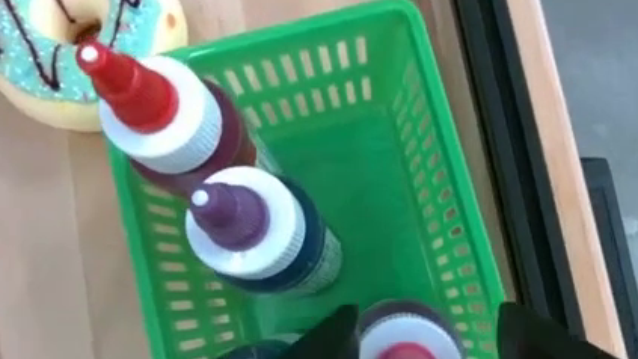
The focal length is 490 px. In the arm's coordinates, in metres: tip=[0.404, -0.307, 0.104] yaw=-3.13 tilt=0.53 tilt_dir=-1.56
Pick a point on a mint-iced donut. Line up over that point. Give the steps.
Mint-iced donut: pixel (38, 14)
Going straight down, the gripper lands at: (438, 329)
Gap right in the picture ≈ -0.155 m
Gap up in the picture ≈ 0.125 m
Picture right, in the arm's axes = (cos(yaw), sin(yaw)) = (cos(-3.13), sin(-3.13)) = (-1.000, -0.012)
Picture up, in the arm's axes = (-sin(yaw), cos(yaw)) = (0.012, -1.000)
Move = gap right × picture right + gap up × picture up = -0.155 × (-1.000, -0.012) + 0.125 × (0.012, -1.000) = (0.157, -0.123) m
Goal = tip + move = (0.404, -0.307) + (0.157, -0.123) = (0.561, -0.430) m
Distance to move = √(0.157² + (-0.123)²) = 0.199 m
Lined up already (within 0.02 m)? 0.199 ≥ 0.02, so no
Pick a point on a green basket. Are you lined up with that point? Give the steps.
Green basket: pixel (329, 76)
Going straight down, the gripper lands at: (438, 329)
Gap right in the picture ≈ -0.035 m
Gap up in the picture ≈ 0.097 m
Picture right, in the arm's axes = (cos(yaw), sin(yaw)) = (cos(-3.13), sin(-3.13)) = (-1.000, -0.012)
Picture up, in the arm's axes = (-sin(yaw), cos(yaw)) = (0.012, -1.000)
Move = gap right × picture right + gap up × picture up = -0.035 × (-1.000, -0.012) + 0.097 × (0.012, -1.000) = (0.036, -0.097) m
Goal = tip + move = (0.404, -0.307) + (0.036, -0.097) = (0.440, -0.404) m
Distance to move = √(0.036² + (-0.097)²) = 0.103 m
Lined up (within 0.02 m)? 0.103 ≥ 0.02, so no
